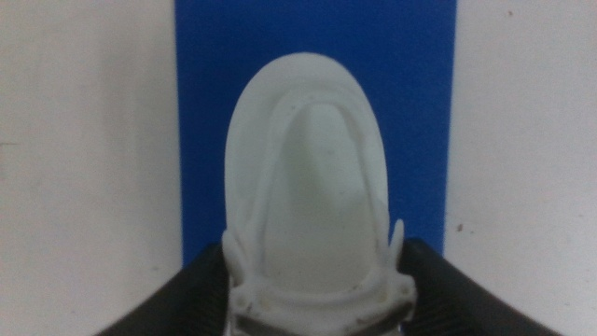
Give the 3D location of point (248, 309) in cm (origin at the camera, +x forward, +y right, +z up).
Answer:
(10.5, -1.3, -3.4)

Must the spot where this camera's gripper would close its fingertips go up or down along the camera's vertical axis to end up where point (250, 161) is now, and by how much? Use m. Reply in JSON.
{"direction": "up", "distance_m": 0.032}

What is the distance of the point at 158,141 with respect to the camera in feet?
0.520

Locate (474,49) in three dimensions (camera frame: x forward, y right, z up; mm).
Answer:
(151, 61, 43)

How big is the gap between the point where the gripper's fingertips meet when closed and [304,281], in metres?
0.008

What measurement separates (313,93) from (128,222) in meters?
0.089

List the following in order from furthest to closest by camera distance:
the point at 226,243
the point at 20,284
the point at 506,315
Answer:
the point at 20,284 > the point at 226,243 > the point at 506,315

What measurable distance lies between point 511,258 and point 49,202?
179mm

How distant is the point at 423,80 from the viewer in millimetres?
151

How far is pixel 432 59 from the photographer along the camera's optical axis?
0.151 metres

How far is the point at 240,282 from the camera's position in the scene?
4.48 inches

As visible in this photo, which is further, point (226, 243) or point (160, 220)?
point (160, 220)

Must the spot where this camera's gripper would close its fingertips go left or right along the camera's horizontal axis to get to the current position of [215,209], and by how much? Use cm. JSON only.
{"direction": "left", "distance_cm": 3.6}

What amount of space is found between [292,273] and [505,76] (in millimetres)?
103

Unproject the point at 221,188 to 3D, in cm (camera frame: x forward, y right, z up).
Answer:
(15.2, -2.9, -0.6)

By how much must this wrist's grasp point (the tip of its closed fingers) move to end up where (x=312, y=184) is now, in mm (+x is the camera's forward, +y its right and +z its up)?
(10, -1, 24)

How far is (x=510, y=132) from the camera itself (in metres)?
0.154

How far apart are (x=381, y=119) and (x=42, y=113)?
12.8cm

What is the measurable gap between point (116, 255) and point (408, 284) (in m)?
0.116

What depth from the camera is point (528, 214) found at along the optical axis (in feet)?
0.519

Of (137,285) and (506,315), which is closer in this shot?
(506,315)

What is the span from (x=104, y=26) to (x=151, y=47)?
19mm

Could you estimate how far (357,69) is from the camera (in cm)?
15.1

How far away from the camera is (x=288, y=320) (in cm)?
10.3

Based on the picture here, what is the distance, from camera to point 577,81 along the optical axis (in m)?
0.152

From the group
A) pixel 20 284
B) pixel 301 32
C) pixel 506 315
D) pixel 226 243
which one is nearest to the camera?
pixel 506 315
